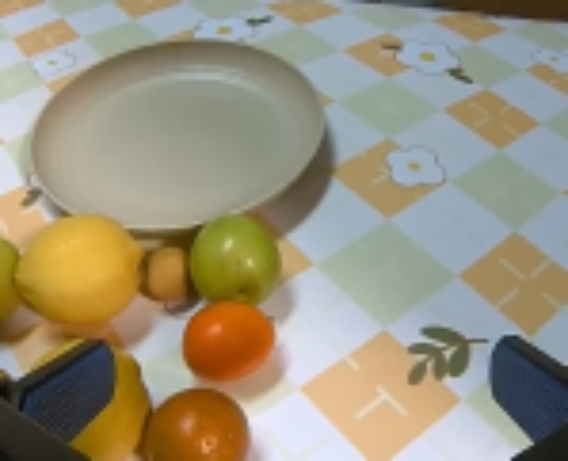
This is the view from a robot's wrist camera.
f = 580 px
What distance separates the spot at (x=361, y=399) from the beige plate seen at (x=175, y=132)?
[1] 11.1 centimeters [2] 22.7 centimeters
[2]

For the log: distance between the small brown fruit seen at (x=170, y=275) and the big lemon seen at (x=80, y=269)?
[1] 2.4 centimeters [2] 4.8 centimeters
[2]

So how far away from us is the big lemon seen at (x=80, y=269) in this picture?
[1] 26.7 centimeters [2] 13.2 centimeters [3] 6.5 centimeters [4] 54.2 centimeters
[1]

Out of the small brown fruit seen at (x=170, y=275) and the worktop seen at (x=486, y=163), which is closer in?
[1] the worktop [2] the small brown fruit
[2]

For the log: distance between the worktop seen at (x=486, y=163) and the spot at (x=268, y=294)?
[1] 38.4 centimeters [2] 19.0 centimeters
[2]

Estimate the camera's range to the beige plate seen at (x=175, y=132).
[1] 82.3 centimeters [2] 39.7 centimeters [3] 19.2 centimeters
[2]

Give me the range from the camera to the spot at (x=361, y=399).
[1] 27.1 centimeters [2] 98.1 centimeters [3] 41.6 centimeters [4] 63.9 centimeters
[1]

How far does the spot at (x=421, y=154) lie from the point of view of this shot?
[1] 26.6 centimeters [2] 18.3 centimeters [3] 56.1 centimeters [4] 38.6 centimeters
[4]

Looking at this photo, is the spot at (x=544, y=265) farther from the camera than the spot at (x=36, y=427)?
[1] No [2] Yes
[2]

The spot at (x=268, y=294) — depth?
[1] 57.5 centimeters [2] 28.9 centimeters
[2]

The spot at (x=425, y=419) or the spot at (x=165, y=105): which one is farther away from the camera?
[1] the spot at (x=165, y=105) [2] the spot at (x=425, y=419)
[1]

